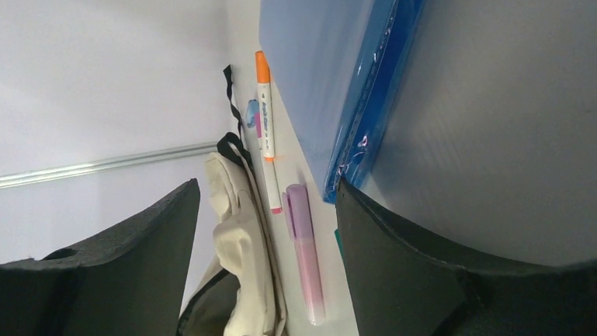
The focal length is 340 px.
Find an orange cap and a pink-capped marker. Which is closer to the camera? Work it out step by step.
Orange cap: pixel (259, 80), depth: about 33.7 cm
Pink-capped marker: pixel (296, 200), depth: about 26.6 cm
Comparison: 26.6 < 33.7
Answer: pink-capped marker
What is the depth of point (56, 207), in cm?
101.6
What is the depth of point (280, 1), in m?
0.24
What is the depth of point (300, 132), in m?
0.20
